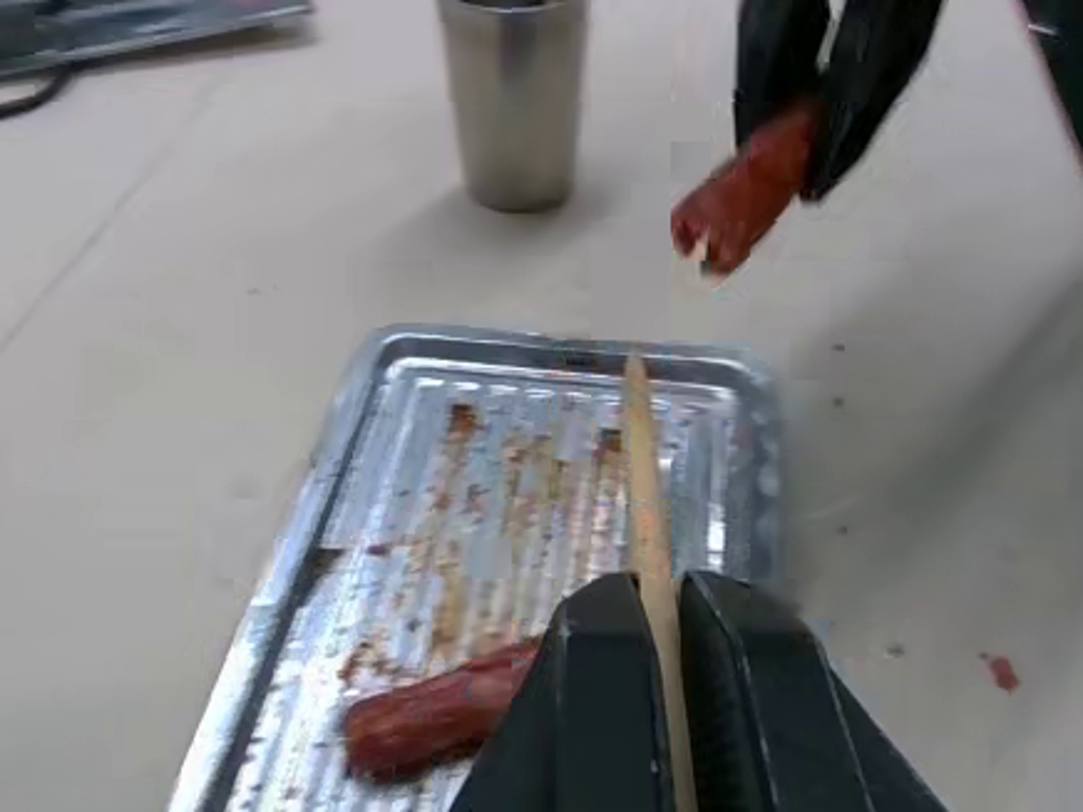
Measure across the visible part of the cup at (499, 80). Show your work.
Real size ≈ 5.3 cm
Opposite edges: (448, 84), (582, 76)
Size in pixels = √((582 − 448)² + (84 − 76)²) = 134 px
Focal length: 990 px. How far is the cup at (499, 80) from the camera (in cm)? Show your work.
Depth = focal length × real size ÷ size in pixels = 990 × 5.3 ÷ 134 = 39.2 cm
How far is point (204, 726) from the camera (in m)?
0.242
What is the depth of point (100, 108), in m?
0.474
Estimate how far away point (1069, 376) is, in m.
0.335
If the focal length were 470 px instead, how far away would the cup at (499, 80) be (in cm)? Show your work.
Depth = focal length × real size ÷ size in pixels = 470 × 5.3 ÷ 134 = 18.6 cm
